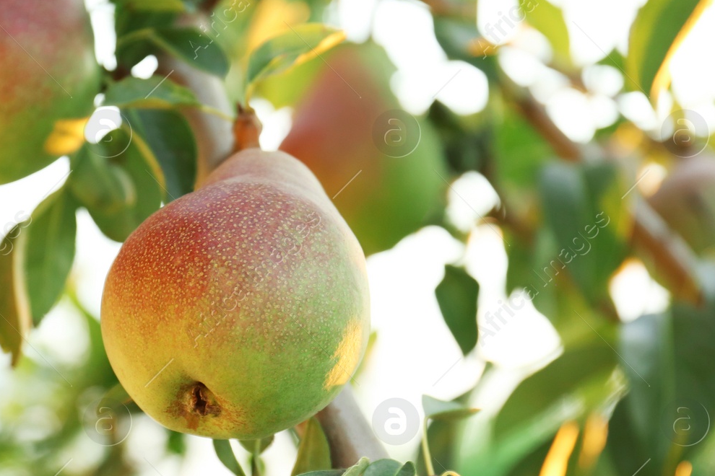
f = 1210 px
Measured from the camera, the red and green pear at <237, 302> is 267mm away.
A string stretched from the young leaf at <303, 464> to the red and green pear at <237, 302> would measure 62mm.
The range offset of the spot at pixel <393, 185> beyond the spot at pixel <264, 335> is 229mm.
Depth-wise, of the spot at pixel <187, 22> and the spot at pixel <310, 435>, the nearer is the spot at pixel <310, 435>.
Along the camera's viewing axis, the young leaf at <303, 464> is 309mm out.
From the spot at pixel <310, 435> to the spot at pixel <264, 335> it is 53mm.
